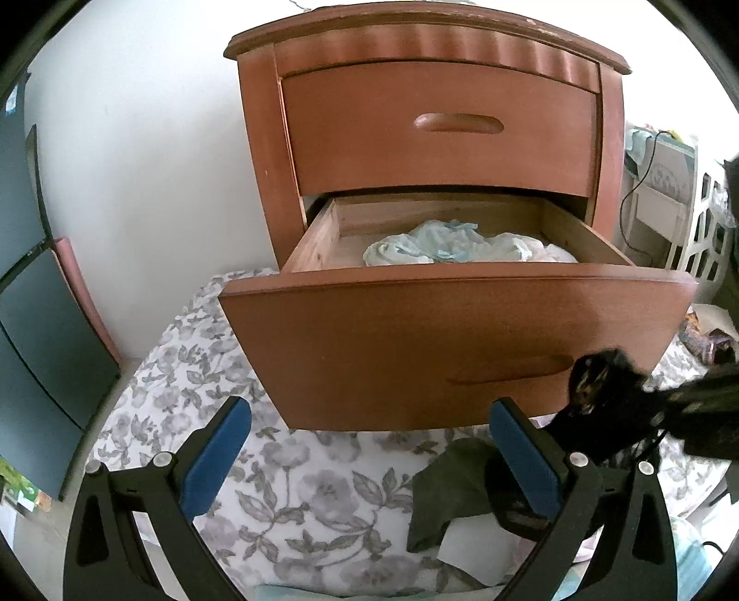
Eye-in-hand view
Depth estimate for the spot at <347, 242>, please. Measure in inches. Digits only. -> 16.6
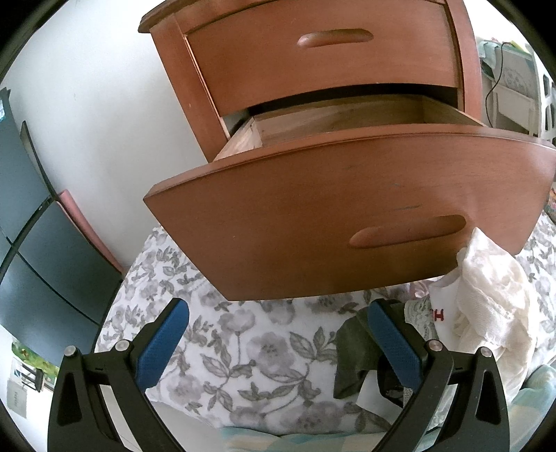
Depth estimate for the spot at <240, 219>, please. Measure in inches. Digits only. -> 5.5
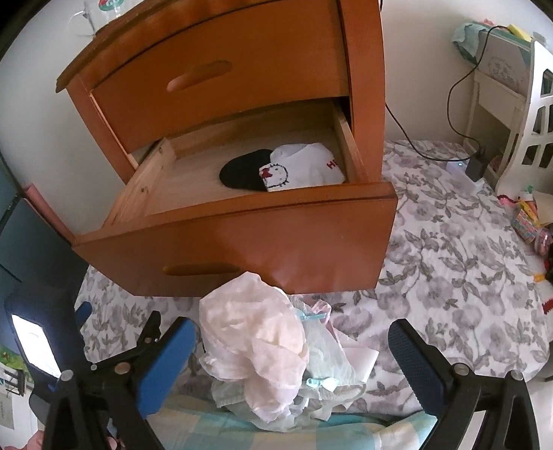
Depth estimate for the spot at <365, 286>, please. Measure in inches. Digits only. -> 9.6
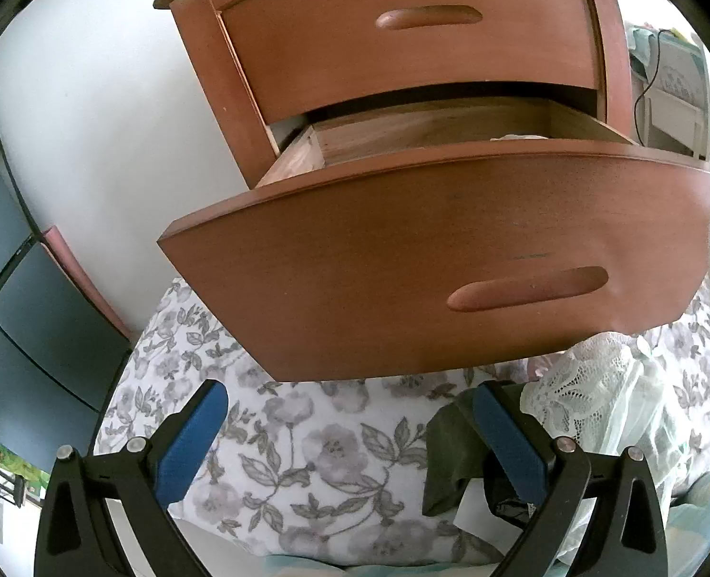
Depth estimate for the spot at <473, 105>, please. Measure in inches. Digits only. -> 12.4
